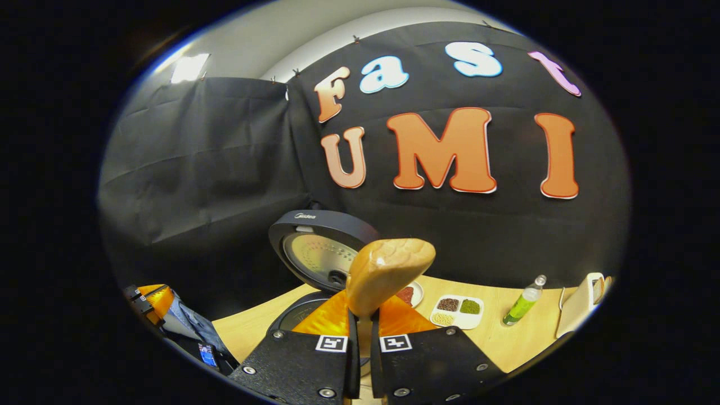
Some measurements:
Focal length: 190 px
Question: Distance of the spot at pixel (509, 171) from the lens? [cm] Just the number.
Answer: 39.7

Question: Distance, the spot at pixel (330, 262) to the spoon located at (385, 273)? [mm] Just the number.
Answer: 249

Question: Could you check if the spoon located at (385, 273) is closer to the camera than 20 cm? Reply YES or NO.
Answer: YES

